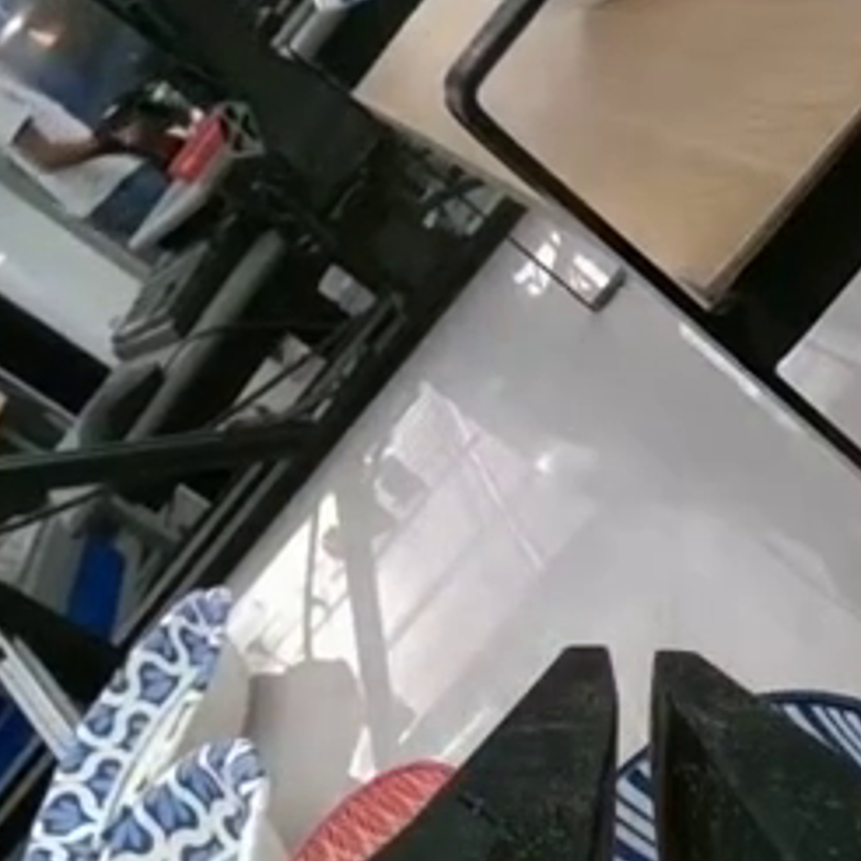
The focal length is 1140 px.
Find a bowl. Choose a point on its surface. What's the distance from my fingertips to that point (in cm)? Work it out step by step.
Where the fingertips would meet: at (637, 695), depth ≈ 10.9 cm
Bowl: at (169, 708), depth ≈ 58.6 cm
Forward = object depth - fingertip depth = 58.6 - 10.9 = 47.7 cm
Right of the fingertips ≈ -19.5 cm
Down from the fingertips ≈ 8.8 cm
Straight-line distance = √(forward² + right² + down²) = √(47.7² + (-19.5)² + 8.8²) = 52.3 cm
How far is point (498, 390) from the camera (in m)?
0.558
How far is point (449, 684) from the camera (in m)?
0.441
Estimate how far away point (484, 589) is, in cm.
45.9
